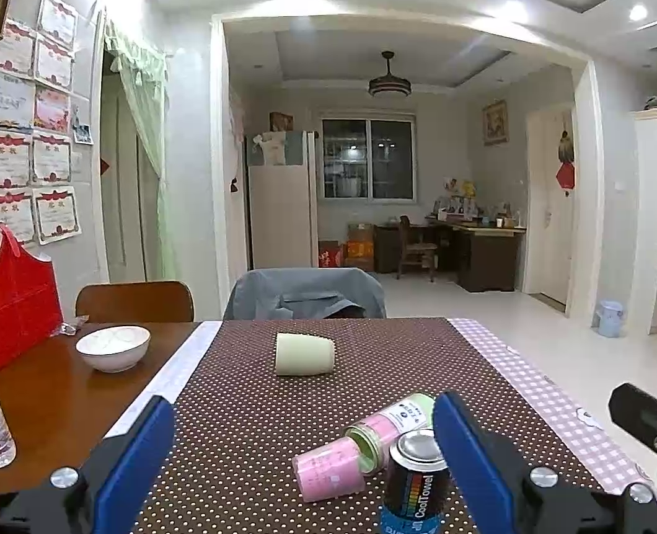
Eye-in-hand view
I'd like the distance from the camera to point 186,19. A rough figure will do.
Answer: 2.3 m
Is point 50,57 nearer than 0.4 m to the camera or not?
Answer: No
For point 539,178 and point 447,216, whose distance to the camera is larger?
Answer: Point 447,216
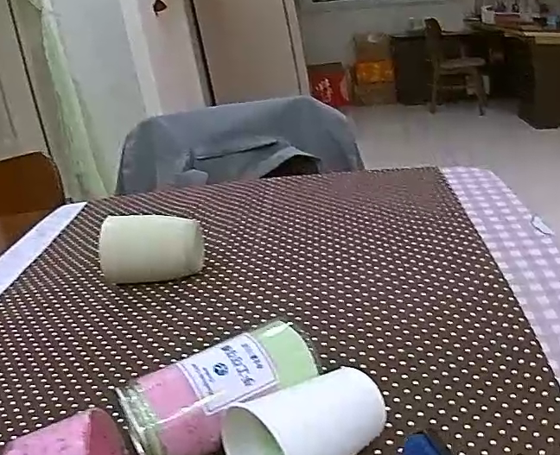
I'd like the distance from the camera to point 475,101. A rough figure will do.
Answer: 4.5 m
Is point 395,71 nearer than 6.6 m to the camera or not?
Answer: Yes
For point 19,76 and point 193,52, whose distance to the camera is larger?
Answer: Point 193,52
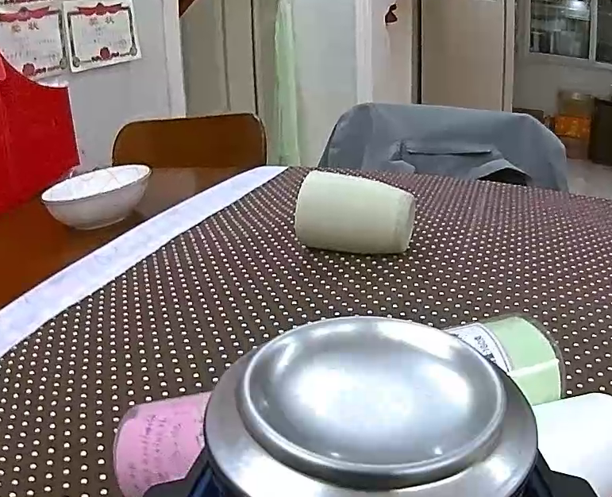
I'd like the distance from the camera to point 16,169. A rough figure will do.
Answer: 0.8 m
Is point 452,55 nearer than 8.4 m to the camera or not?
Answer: Yes
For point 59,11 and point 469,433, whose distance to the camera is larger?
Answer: Point 59,11
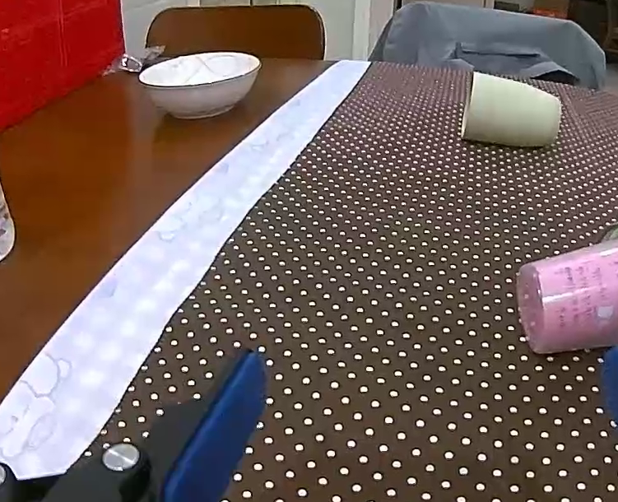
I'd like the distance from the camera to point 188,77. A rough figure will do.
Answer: 0.7 m
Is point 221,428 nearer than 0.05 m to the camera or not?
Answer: No
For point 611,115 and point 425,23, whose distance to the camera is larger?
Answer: Point 425,23
